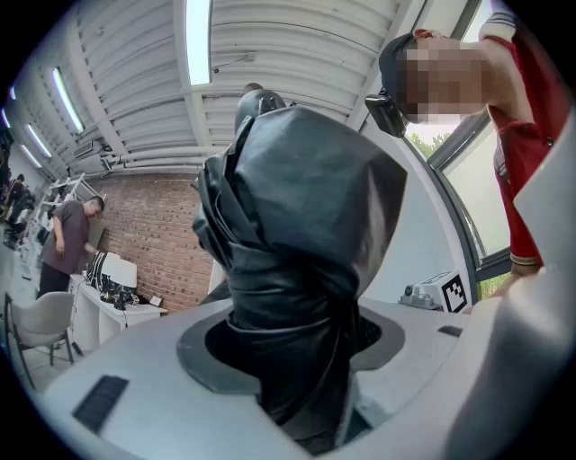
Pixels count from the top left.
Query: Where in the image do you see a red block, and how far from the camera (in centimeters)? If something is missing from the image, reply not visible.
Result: not visible
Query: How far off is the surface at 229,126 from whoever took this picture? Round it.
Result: The camera is 151 centimetres from the surface at 229,126.
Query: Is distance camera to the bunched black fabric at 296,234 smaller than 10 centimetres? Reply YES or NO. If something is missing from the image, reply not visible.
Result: YES
